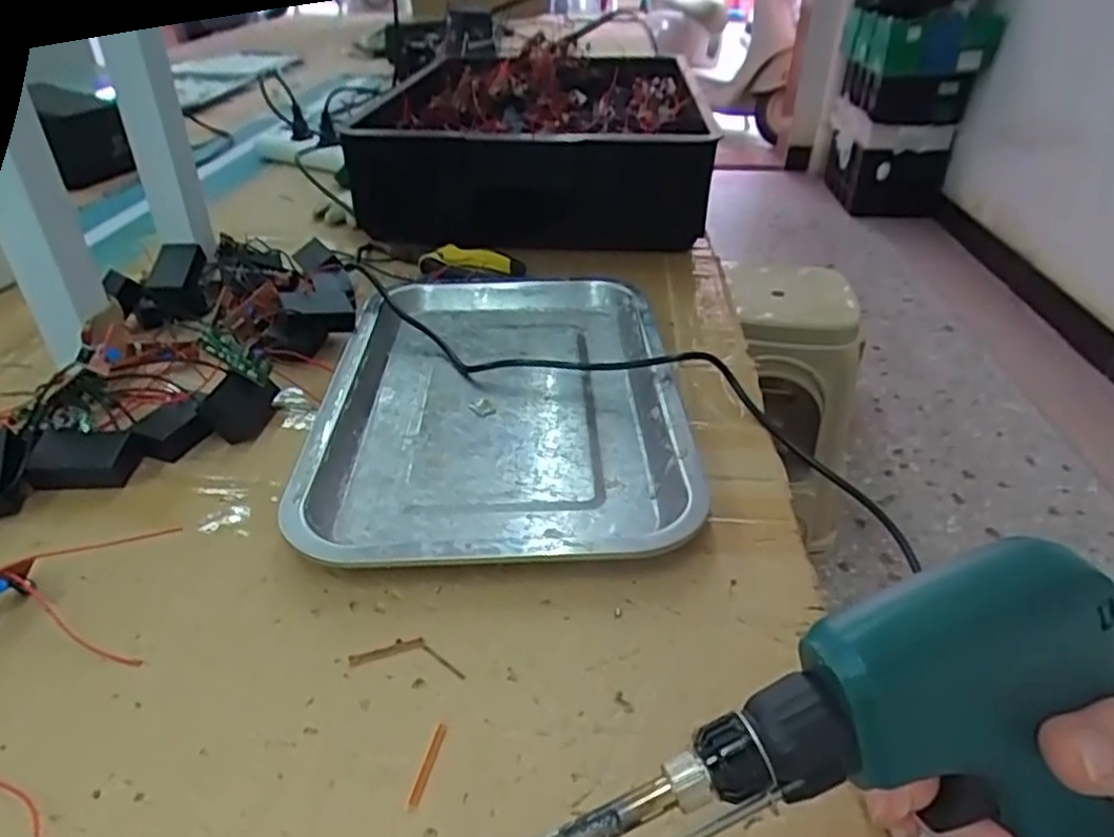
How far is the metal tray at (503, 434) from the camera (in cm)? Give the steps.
Endpoints: (278, 507), (709, 491)
True size ≈ 27.0 cm
Size in the image = √((709 − 278)² + (507 − 491)²) = 431 px
Focal length ≈ 720 px
Distance from the camera = focal length × true size ÷ size in the image = 720 × 27.0 ÷ 431 = 45.1 cm
